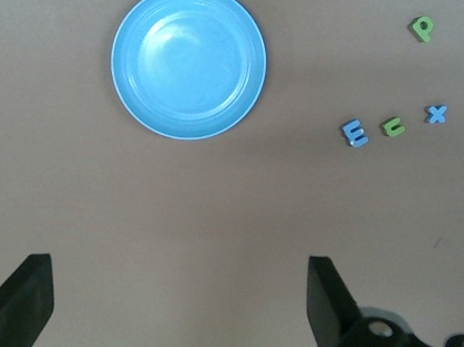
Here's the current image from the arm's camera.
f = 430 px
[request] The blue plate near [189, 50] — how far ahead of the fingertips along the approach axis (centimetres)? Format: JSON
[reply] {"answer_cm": 42.3}
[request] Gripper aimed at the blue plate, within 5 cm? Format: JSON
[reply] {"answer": false}
